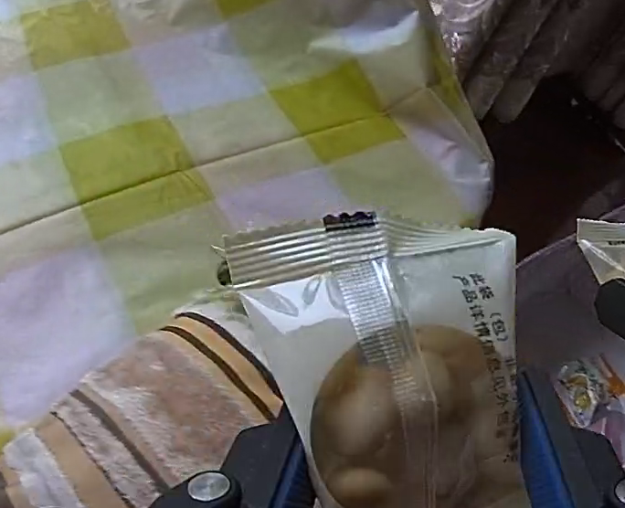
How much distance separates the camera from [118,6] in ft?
0.956

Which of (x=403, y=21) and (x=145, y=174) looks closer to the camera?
(x=145, y=174)

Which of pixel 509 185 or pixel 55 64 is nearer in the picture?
pixel 55 64

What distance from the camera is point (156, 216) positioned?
226 mm

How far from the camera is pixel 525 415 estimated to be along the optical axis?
0.098 meters

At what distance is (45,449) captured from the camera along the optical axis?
0.129m

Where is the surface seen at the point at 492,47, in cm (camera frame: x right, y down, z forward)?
(37.0, -43.7, 108.8)

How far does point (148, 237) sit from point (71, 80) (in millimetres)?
103

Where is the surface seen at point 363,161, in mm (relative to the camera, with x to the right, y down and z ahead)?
(25, -46, 276)

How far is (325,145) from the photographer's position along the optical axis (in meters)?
0.275

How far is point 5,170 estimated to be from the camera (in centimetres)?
21.8

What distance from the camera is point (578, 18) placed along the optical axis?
1.018 m

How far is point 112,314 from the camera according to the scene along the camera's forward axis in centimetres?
19.8

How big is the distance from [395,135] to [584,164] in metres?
1.494

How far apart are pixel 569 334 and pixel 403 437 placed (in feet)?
1.270

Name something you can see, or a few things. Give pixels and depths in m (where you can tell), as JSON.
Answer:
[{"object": "clear-fronted nut packet", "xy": [394, 383]}, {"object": "striped cushion", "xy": [52, 461], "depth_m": 0.124}, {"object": "checked tabletop", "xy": [19, 17], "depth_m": 0.270}]

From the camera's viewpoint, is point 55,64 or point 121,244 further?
point 55,64

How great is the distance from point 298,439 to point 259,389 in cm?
5.8
